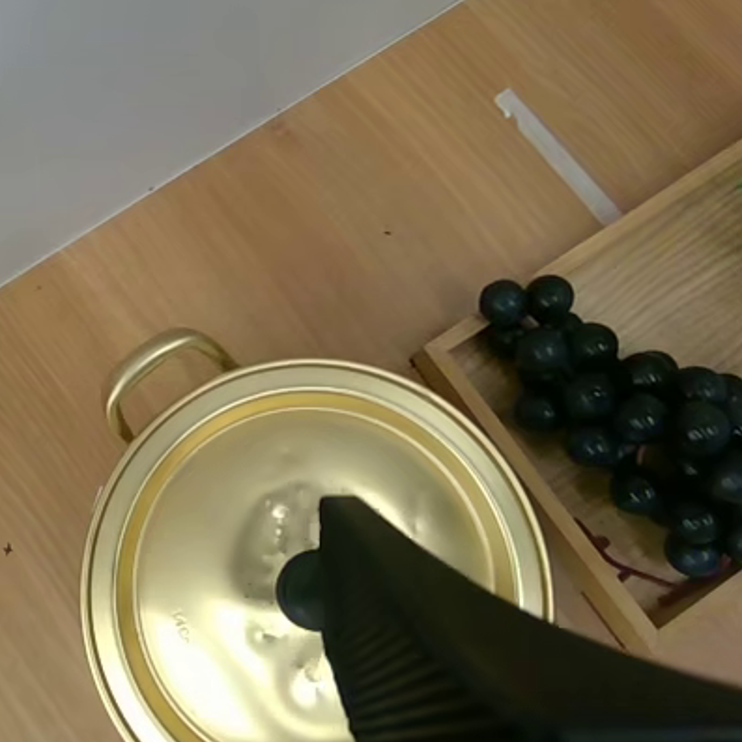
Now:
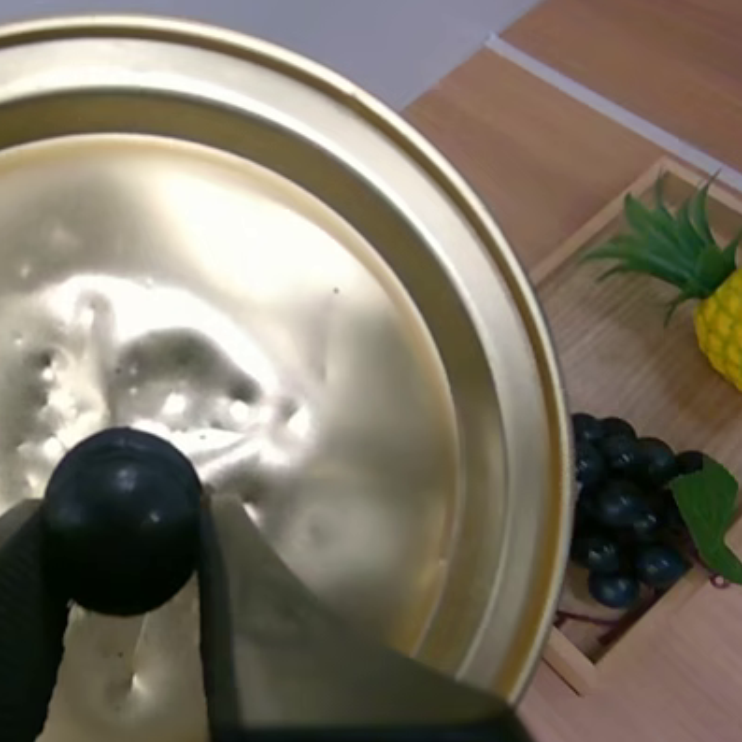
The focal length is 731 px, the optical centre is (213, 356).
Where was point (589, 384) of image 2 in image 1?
[700, 327]
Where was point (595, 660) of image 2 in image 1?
[658, 624]
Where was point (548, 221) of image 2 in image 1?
[686, 127]
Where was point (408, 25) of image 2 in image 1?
out of view
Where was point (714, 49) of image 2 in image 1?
out of view
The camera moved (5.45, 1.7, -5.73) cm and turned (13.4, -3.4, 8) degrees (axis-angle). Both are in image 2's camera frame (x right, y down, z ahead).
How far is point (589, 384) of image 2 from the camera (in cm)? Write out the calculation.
Match in image 1: (700, 327)
Lens distortion: too large to triangulate
Depth ≈ 38.8 cm
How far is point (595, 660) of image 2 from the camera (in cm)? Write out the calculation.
Match in image 1: (658, 624)
Lens distortion: small
Without the rotation = (658, 624) rotated by (-13.4, 3.4, -8) degrees = (830, 774)
Parallax in x = 830 − 595 = 235 px
Pixels from centre = 830 − 213 = 617 px
Depth = (focal length × move right − pixels from centre × move ahead) / parallax = (731 × 5.45 − 617 × (-5.73)) / 235 = (3983.95 − (-3535.41)) / 235 = 7519.36 / 235 = 32.0 cm
